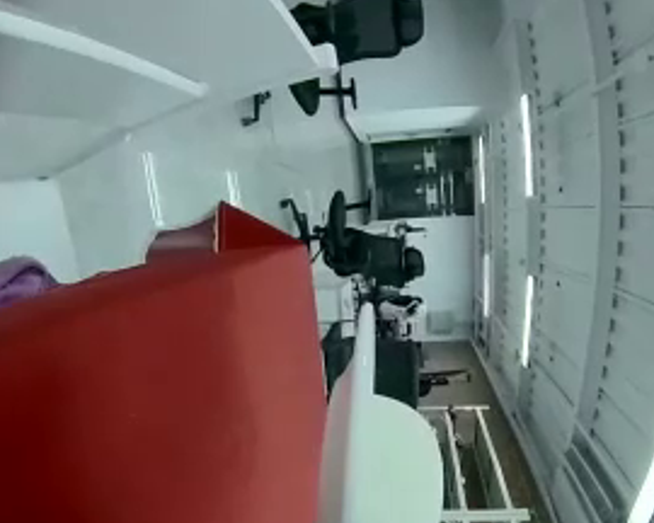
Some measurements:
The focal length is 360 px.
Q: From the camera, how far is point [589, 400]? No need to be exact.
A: 149 cm.
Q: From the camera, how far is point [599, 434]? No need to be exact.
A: 141 cm.
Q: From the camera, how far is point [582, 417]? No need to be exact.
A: 149 cm.
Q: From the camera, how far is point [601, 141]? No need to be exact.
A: 143 cm.
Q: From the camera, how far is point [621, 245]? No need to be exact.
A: 144 cm.
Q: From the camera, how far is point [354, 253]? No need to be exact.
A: 161 cm.
